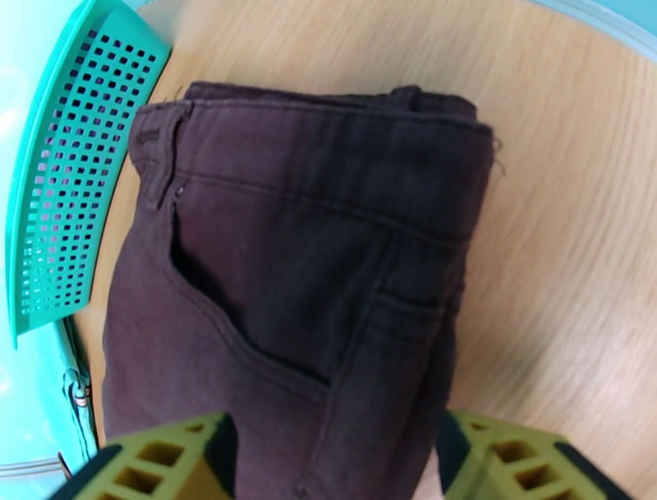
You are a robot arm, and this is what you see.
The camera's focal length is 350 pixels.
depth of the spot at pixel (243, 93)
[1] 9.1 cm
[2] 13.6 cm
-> 2
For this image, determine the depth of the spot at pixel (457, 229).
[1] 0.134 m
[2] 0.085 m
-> 2
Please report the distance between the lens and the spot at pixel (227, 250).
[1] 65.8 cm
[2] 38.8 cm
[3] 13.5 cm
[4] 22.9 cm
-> 3
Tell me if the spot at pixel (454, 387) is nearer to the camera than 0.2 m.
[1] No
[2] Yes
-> 2
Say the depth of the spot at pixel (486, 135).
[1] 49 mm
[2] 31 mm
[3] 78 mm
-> 3
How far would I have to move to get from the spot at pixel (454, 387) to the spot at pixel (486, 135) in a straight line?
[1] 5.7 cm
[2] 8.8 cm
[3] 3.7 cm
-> 2
